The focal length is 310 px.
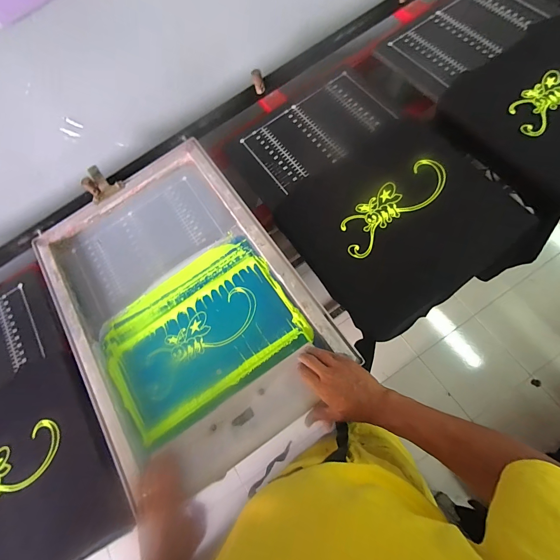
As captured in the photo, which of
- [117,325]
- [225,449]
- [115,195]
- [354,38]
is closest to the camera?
[225,449]

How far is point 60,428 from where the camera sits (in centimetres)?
61.4

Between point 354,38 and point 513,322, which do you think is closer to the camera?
point 354,38

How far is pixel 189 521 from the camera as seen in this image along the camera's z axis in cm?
46.4

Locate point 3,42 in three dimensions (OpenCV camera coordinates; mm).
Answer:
(-495, -424, 555)

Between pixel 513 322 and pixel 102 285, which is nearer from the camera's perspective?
pixel 102 285

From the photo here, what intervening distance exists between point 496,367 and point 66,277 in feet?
5.062

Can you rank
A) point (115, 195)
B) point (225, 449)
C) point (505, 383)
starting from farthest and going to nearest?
point (505, 383)
point (115, 195)
point (225, 449)

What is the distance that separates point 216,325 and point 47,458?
401mm

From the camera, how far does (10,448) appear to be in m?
0.603

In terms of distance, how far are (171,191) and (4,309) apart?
46.5 cm

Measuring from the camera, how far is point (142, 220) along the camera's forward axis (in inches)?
29.38

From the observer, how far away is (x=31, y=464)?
0.591 metres

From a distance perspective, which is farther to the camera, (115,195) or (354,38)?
(354,38)

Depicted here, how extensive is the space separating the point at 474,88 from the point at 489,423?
1.199m

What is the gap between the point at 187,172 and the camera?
75.9 cm

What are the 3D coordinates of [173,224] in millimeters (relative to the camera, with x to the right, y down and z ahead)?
(-247, -129, 722)

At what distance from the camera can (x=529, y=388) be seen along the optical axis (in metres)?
1.169

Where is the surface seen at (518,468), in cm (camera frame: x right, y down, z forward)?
(23.9, 18.8, 31.0)

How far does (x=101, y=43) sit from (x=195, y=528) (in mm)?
921

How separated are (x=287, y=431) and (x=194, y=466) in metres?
0.225

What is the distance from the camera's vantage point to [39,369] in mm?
654

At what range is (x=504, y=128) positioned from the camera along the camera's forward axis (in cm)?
67.6
